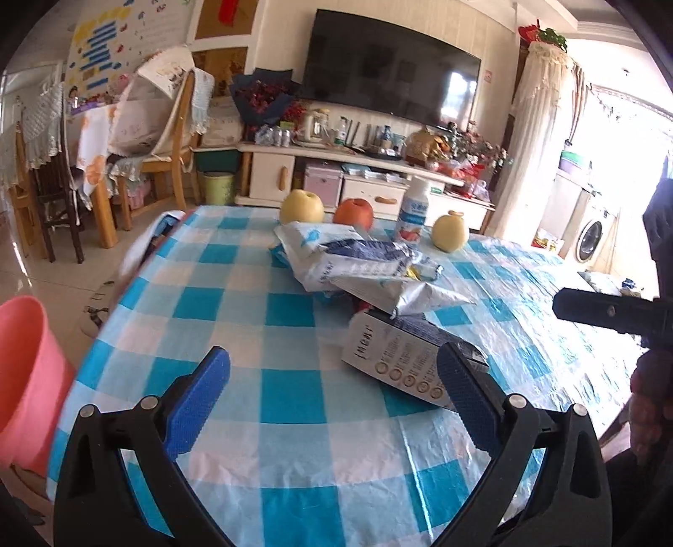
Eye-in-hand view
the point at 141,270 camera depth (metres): 0.293
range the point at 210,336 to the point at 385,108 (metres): 1.684
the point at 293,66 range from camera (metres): 1.228
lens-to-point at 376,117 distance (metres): 1.465
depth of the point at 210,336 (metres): 0.242
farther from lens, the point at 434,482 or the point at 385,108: point at 385,108
